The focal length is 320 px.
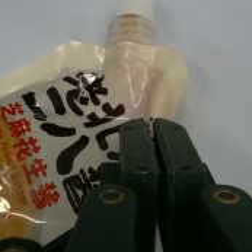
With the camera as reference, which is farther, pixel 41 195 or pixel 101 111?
pixel 101 111

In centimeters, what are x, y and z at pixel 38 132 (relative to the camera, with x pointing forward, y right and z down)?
(11.6, -3.2, 0.2)

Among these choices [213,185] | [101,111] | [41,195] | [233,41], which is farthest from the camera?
[233,41]

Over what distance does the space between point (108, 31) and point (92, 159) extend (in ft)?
0.207

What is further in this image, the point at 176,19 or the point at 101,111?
the point at 176,19

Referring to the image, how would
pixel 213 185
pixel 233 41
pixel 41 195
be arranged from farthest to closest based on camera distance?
pixel 233 41 > pixel 41 195 > pixel 213 185

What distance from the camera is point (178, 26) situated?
154 mm

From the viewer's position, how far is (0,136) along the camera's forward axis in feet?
0.375

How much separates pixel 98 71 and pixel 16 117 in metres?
0.040

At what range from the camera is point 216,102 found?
5.41 inches

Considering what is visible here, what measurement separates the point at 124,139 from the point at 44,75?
0.237ft

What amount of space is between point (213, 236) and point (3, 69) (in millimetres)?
123

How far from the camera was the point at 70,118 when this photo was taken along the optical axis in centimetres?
12.3

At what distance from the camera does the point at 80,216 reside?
2.49 inches

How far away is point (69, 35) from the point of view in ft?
0.507

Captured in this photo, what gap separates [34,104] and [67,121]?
0.058 ft

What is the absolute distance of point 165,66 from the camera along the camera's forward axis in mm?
113

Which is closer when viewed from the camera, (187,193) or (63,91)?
(187,193)

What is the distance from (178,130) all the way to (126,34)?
2.43 inches

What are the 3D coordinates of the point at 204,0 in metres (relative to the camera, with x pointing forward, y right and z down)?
(0.161, 0.040, -0.064)

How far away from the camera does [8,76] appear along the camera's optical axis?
14.6 cm

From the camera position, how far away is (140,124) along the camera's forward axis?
0.098 m

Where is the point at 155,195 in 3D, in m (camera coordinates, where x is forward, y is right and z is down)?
(0.075, 0.007, 0.017)
